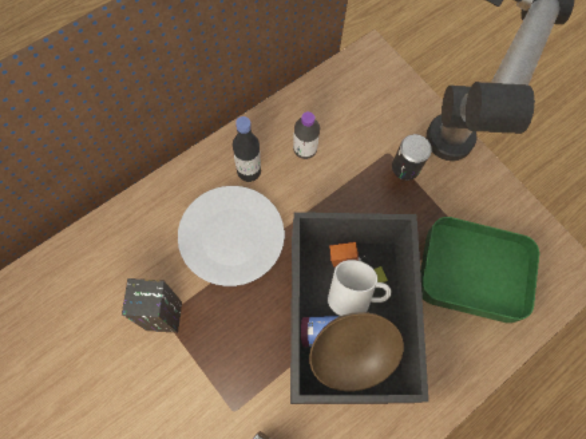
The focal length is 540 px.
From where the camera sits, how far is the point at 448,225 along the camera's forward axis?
1.307m

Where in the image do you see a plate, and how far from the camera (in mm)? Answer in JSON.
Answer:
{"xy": [230, 236], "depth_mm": 1286}

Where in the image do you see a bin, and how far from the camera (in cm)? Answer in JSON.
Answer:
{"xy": [479, 271], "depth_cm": 127.2}

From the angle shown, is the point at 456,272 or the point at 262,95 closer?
the point at 456,272

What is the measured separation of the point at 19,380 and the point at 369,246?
820 millimetres

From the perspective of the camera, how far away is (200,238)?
128.1cm

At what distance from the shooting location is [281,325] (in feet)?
4.004

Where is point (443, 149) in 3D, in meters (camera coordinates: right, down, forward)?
(0.377, -0.176, 1.347)

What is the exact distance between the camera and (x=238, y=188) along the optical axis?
51.57 inches

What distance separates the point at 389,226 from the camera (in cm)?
117.6

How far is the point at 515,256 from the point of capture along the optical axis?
1287 mm

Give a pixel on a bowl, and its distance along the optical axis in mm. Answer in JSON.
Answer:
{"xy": [356, 351], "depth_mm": 1099}

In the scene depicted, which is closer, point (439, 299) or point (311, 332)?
point (311, 332)

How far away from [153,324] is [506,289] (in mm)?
804

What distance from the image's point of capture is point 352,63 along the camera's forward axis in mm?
1467

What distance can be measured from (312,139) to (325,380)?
549 millimetres

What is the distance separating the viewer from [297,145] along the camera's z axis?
4.314 ft

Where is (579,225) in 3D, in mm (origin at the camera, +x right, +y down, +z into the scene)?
(1078, 22, 1987)

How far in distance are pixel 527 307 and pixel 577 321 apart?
0.805 metres

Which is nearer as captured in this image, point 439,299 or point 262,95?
point 439,299
